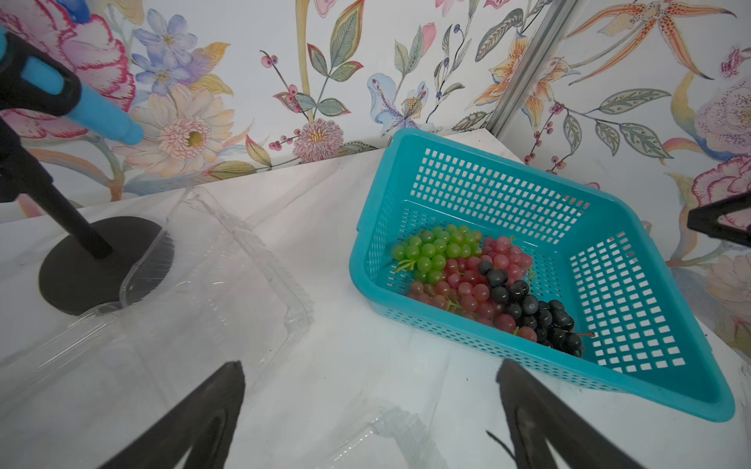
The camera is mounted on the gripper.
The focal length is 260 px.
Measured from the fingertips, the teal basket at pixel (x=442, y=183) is 34.7 cm away.
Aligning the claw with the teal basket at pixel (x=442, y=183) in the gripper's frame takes 10.7 cm to the right and 3.6 cm down.
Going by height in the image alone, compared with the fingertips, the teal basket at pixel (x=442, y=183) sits higher.
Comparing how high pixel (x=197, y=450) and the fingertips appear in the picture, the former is lower.
